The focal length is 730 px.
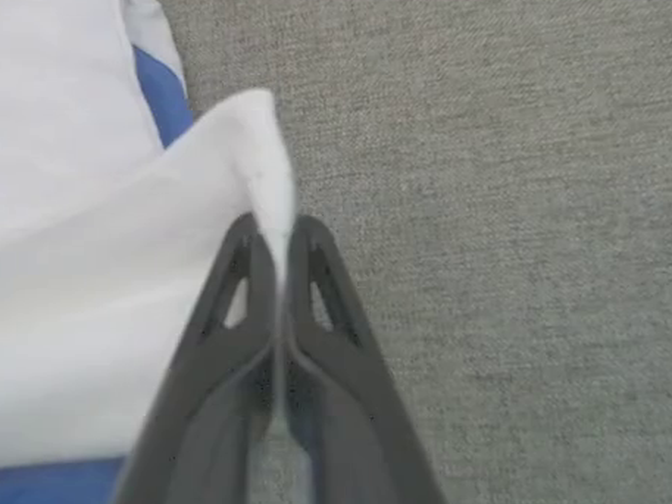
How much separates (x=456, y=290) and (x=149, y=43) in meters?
0.095

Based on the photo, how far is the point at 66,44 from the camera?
159mm

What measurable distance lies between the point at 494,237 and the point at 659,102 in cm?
4.2

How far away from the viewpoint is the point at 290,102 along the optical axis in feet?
0.551

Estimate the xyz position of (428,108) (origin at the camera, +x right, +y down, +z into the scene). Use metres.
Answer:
(0.020, -0.031, 0.160)

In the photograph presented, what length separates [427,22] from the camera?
0.164 meters

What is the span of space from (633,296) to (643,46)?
51mm

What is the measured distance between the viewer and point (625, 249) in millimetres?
145

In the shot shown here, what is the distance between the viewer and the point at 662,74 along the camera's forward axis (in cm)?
15.0

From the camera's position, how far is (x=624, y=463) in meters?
0.139

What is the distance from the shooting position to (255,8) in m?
0.178

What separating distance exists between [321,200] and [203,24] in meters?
0.060

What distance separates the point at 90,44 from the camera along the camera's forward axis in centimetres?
15.9

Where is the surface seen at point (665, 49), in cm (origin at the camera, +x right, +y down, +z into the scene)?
(6.6, -4.1, 15.0)

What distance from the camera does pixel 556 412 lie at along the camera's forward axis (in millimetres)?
143

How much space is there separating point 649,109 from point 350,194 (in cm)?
6.1

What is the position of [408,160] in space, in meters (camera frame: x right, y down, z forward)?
(0.015, -0.020, 0.158)
